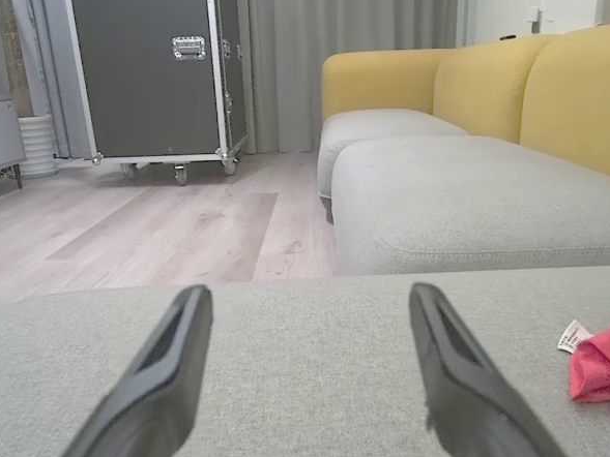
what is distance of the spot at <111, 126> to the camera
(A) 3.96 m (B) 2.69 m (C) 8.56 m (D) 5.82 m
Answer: B
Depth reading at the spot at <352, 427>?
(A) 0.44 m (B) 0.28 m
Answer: B
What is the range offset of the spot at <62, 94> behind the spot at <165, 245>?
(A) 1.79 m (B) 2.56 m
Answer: A
